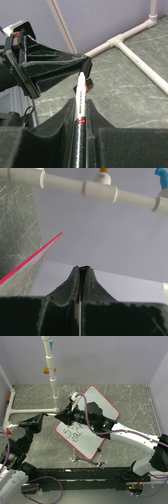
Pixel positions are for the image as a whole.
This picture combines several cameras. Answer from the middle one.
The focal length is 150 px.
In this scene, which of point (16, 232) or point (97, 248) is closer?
point (16, 232)

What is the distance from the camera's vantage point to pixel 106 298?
7.5 cm

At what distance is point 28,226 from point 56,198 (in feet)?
0.594

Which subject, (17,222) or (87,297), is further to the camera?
(17,222)

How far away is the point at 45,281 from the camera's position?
1.001 meters

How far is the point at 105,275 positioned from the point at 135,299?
0.846 feet

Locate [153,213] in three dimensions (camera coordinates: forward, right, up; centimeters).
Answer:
(64.6, 30.5, 17.0)

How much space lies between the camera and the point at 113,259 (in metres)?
0.950

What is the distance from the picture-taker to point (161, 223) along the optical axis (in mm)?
678

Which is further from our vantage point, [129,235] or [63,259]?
[63,259]

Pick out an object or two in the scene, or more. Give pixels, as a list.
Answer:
- small black cap [85,269]

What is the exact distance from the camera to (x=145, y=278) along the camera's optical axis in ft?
3.493

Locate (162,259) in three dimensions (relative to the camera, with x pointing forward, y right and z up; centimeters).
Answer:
(87.1, 46.9, -4.7)

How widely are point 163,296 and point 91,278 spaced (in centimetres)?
109.8

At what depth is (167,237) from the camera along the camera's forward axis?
73.4 cm

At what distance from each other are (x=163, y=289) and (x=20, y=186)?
3.505 ft

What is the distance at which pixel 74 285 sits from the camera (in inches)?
3.77

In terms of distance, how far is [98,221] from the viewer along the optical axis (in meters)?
0.742
